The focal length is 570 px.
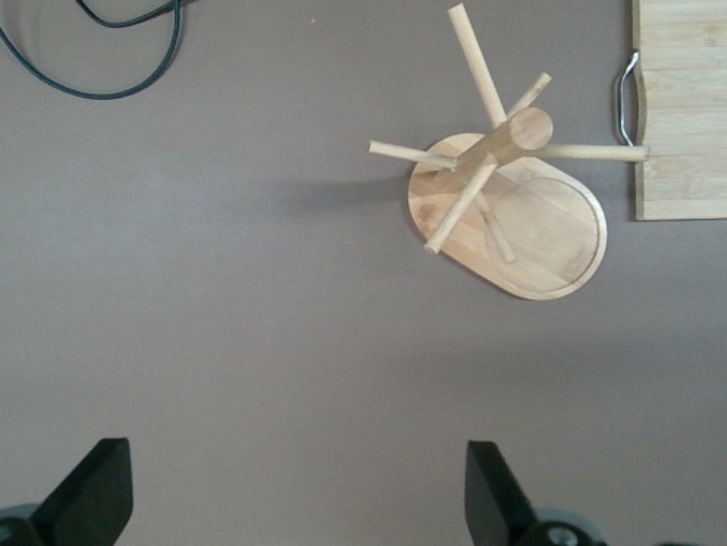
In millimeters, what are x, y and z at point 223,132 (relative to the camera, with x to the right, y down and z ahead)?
(-150, -151, 601)

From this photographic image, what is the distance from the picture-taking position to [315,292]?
613 millimetres

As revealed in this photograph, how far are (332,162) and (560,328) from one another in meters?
0.302

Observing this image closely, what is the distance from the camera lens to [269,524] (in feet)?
2.051

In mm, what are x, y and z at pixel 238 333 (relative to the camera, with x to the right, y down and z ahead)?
(-136, 66, 613)

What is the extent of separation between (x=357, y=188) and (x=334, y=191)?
0.025m

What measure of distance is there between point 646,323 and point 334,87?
1.379 feet

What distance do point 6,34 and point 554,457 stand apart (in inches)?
29.58

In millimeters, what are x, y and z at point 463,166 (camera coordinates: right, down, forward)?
(78, -84, 449)

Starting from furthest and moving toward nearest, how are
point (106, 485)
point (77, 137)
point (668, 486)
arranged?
point (668, 486)
point (77, 137)
point (106, 485)

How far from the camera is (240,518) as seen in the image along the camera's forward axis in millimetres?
624

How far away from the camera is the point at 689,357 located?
0.629 meters

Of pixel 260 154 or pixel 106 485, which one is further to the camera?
pixel 260 154

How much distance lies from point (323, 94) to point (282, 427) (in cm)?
36.3

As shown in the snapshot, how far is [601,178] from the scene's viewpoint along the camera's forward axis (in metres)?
0.616

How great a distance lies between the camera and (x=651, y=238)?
0.621m

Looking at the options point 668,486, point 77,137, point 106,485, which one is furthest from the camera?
point 668,486

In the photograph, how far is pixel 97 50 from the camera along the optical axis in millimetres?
593

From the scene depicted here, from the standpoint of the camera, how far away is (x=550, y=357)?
24.58 inches

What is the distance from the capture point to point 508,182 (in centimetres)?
60.3

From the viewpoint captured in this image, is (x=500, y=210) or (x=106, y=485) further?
(x=500, y=210)

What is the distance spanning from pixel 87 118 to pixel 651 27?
0.602m

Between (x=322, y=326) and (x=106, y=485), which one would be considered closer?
(x=106, y=485)
